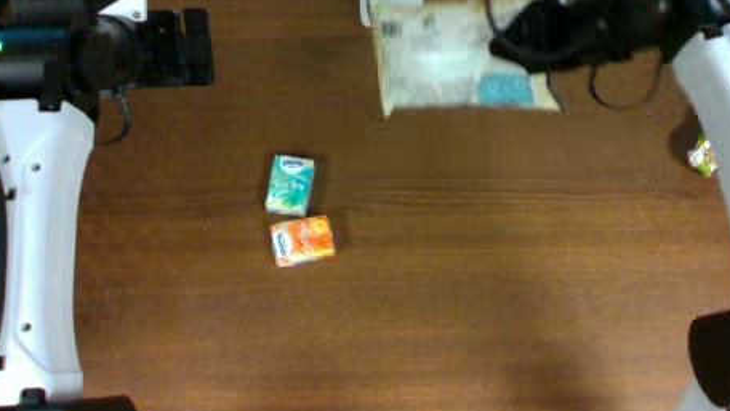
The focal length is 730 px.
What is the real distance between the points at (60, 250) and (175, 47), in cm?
24.1
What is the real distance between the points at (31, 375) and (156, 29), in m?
0.322
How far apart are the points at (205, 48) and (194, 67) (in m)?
0.020
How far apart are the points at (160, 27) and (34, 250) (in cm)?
26.3
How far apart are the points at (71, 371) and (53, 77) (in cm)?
17.5
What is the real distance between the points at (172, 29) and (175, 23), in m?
0.006
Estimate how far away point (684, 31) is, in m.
0.488
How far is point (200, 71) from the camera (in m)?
0.648
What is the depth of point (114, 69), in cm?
50.8
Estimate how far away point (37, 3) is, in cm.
49.6
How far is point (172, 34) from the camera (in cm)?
62.2
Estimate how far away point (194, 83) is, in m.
0.650
